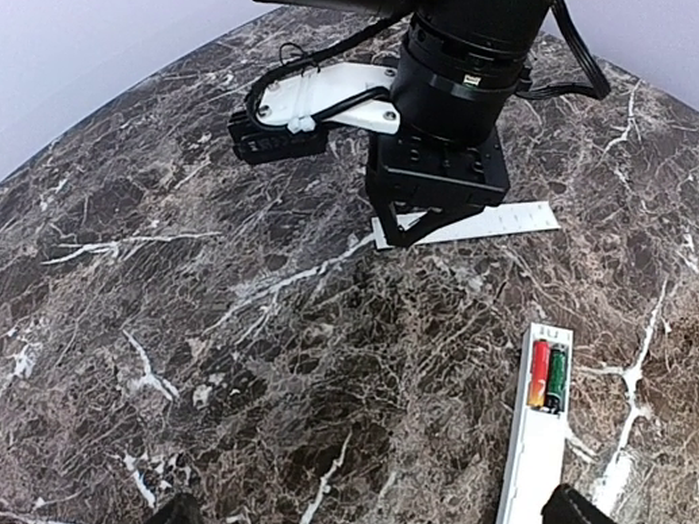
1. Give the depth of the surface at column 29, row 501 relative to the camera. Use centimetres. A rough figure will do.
approximately 23 centimetres
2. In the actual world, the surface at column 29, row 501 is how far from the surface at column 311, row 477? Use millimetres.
approximately 201 millimetres
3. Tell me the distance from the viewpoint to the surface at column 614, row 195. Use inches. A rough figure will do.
approximately 15 inches
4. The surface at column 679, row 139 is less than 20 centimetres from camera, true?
no
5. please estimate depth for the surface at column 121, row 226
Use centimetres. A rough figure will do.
approximately 37 centimetres
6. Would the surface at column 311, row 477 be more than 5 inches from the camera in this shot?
yes
